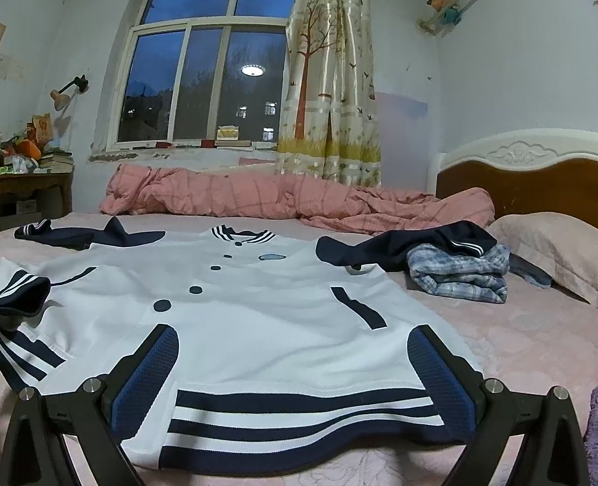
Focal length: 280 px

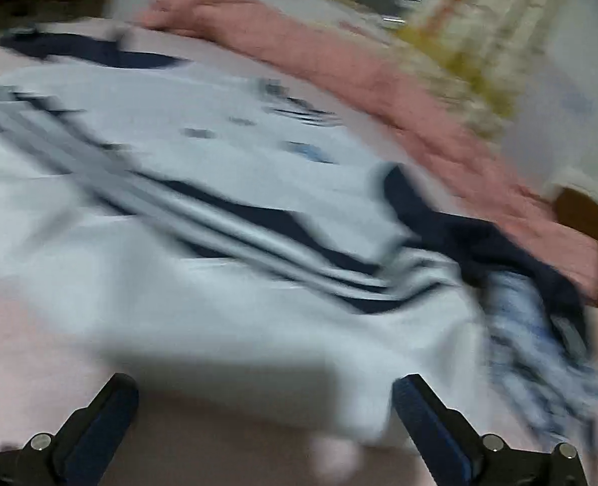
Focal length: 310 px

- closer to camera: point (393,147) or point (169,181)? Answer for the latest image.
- point (169,181)
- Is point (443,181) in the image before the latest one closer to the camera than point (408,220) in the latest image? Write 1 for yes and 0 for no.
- 0
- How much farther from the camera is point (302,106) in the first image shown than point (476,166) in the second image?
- 639mm
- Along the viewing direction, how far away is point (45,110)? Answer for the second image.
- roughly 198mm
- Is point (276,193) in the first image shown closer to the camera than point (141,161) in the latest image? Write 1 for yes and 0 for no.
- 0
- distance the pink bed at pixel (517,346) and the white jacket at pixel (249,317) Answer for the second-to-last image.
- roughly 301mm
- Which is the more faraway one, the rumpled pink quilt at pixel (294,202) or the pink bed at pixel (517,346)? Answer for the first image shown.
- the rumpled pink quilt
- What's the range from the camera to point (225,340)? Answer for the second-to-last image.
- roughly 214mm
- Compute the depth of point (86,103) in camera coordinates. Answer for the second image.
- roughly 240mm
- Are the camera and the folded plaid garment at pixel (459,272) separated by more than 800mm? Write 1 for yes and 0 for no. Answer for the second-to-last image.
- 0
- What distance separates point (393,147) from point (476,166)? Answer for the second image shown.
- roughly 241mm
